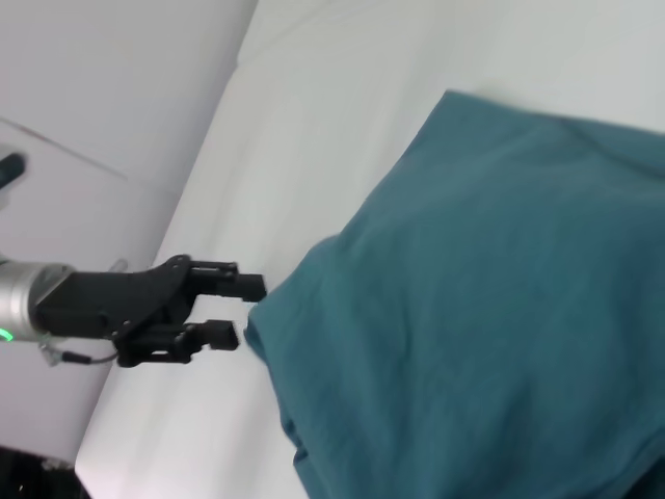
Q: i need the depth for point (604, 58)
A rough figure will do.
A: About 32 centimeters
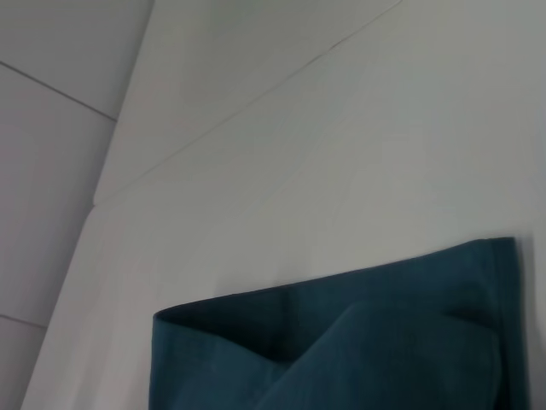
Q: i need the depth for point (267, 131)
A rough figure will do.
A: About 48 centimeters
